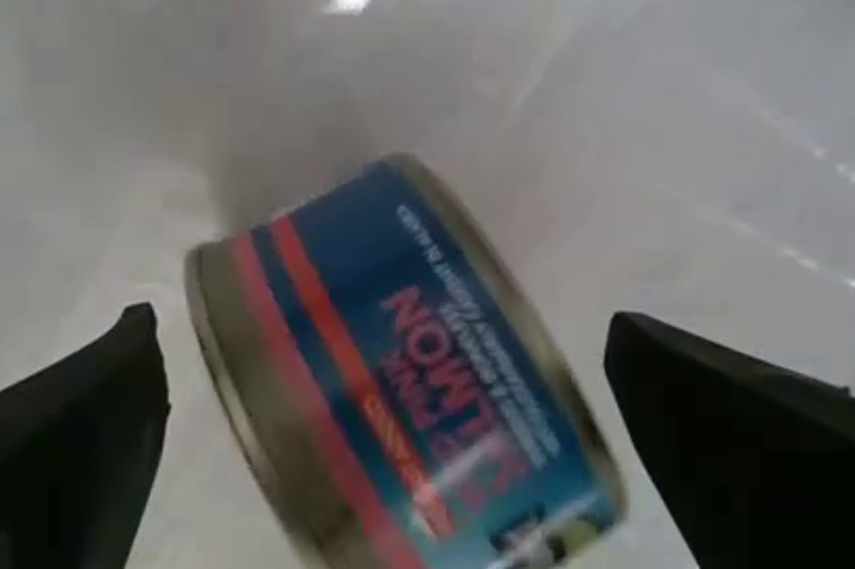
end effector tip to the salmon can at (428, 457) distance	28 mm
